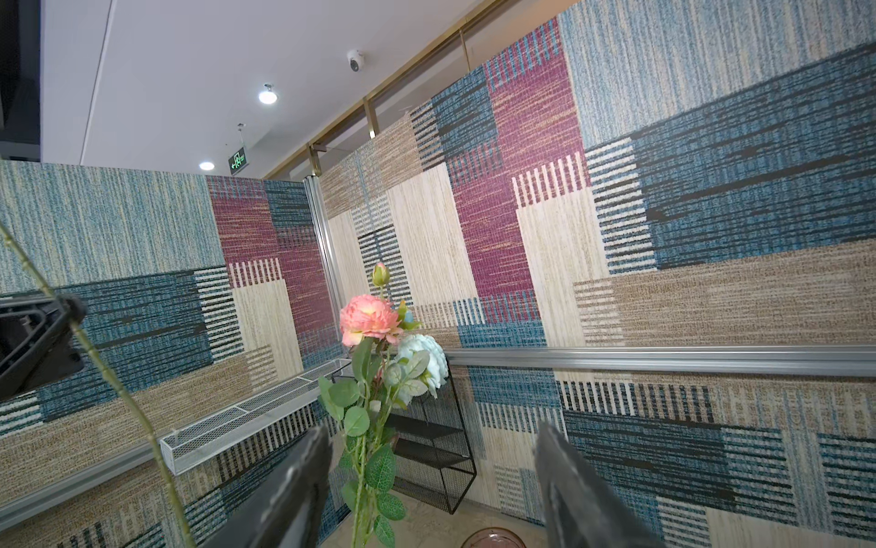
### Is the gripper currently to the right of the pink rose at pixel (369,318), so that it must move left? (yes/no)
yes

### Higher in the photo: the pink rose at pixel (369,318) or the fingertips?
the pink rose at pixel (369,318)

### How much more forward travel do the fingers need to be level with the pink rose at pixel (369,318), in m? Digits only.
0.245

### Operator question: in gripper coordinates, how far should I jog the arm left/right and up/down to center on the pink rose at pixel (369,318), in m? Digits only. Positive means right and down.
(-0.072, 0.127)

